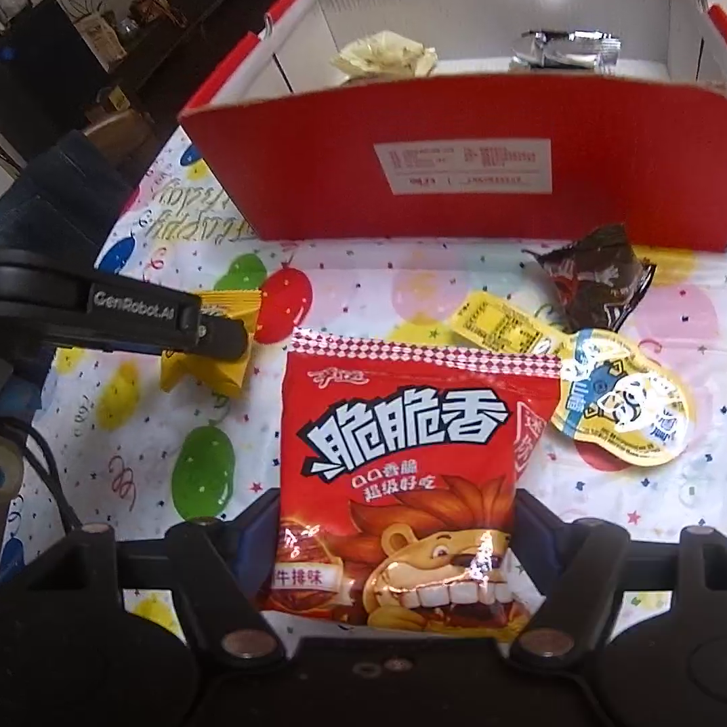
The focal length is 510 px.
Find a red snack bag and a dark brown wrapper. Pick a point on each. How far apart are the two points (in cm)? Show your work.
Red snack bag: pixel (408, 446), depth ≈ 13.9 cm
Dark brown wrapper: pixel (600, 278), depth ≈ 20.2 cm
Gap in the image plane ≈ 10.4 cm
Depth gap = 20.2 - 13.9 = 6.3 cm
Distance = sqrt(gap in the image plane^2 + depth gap^2) = sqrt(10.4^2 + 6.3^2) = 12.2 cm
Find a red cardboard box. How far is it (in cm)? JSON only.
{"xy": [472, 150], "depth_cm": 20.6}
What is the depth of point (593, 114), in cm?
17.1
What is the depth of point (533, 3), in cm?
29.2
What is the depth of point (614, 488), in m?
0.20
